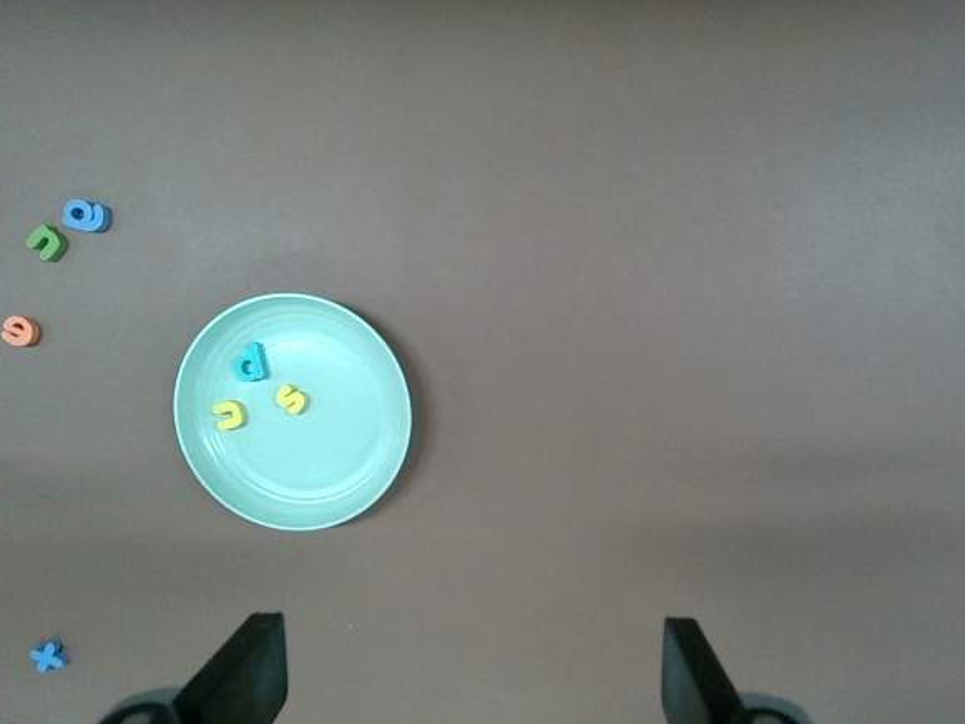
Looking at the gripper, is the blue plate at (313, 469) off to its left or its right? Left.
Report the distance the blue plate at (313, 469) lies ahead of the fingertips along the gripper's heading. About 38.7 centimetres.
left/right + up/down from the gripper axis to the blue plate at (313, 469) Left 16.6 centimetres, then down 4.6 centimetres.
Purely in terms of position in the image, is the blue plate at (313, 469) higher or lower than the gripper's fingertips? Higher.
